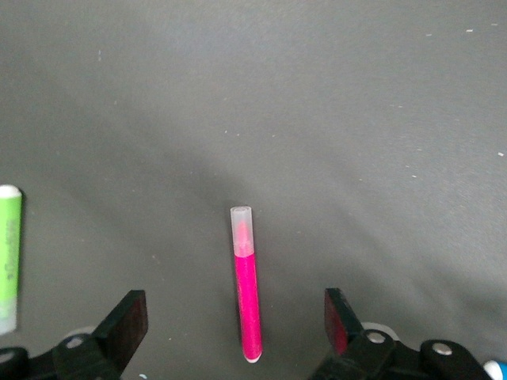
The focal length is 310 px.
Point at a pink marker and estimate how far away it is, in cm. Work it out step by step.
Pixel: (245, 294)
Opposite edges: (236, 285), (258, 283)
Span in pixels = sqrt((258 - 236)^2 + (285 - 283)^2) = 22 px
True span: about 1.6 cm
Distance from the camera = focal length * true span / span in pixels = 310 * 1.6 / 22 = 22.5 cm
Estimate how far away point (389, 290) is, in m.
0.235
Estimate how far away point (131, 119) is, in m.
0.218
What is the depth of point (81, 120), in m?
0.221
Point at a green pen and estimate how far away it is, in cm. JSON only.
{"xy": [8, 257], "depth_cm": 24.2}
